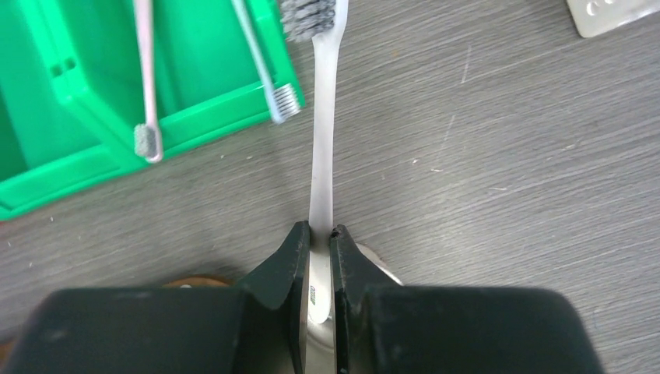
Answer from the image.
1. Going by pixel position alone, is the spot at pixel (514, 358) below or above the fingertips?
The spot at pixel (514, 358) appears below the fingertips in the picture.
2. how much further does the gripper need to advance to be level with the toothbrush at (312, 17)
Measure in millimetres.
26 millimetres from the fingertips.
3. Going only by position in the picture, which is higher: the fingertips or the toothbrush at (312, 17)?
In the picture, the toothbrush at (312, 17) appears higher than the fingertips.
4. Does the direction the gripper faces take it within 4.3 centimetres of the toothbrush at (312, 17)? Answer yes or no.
No.
